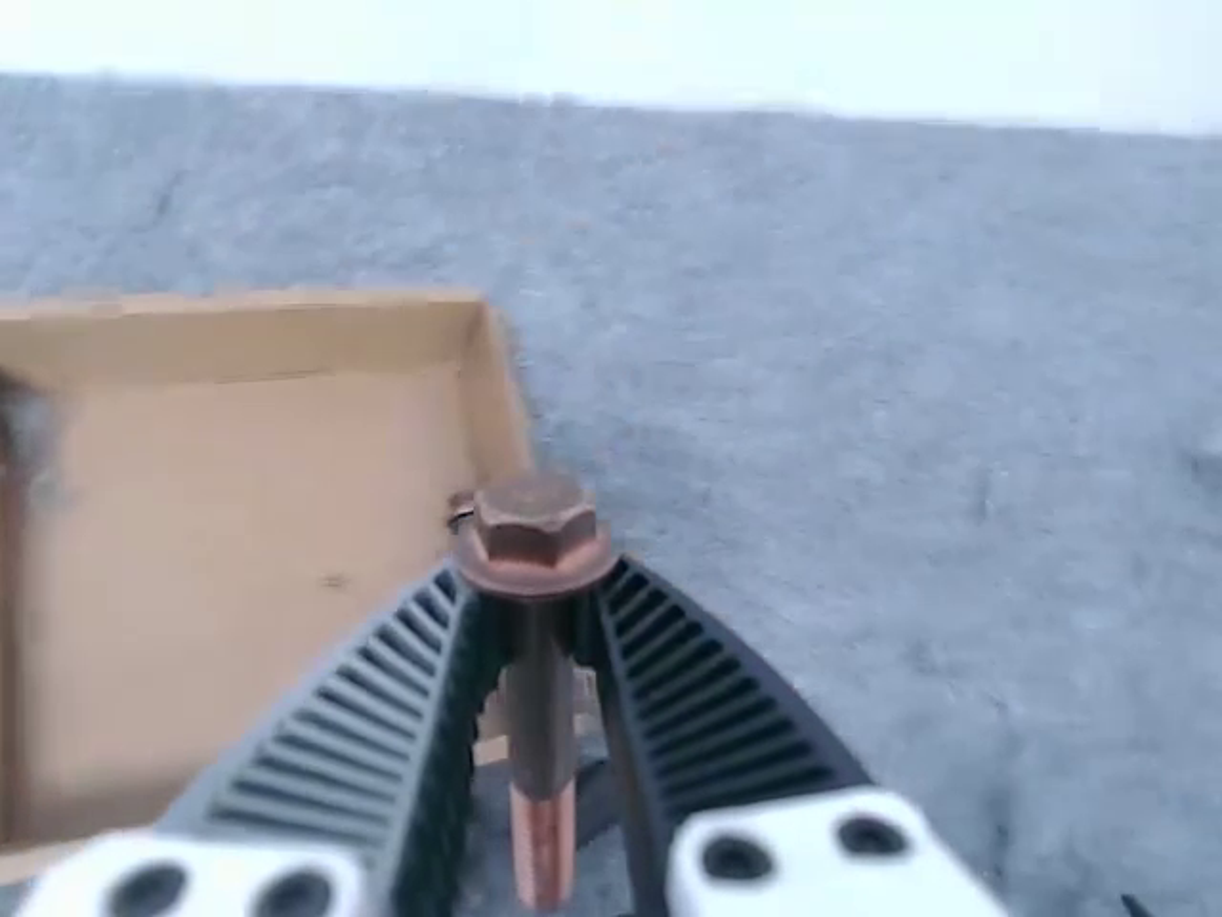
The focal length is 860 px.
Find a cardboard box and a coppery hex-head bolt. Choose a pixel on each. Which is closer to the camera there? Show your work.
Cardboard box: pixel (235, 469), depth ~ 26.7 cm
Coppery hex-head bolt: pixel (531, 543), depth ~ 10.6 cm
Depths: 10.6 < 26.7
Closer: coppery hex-head bolt
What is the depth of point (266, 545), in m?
0.261
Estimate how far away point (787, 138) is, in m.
0.409
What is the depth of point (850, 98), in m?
0.438
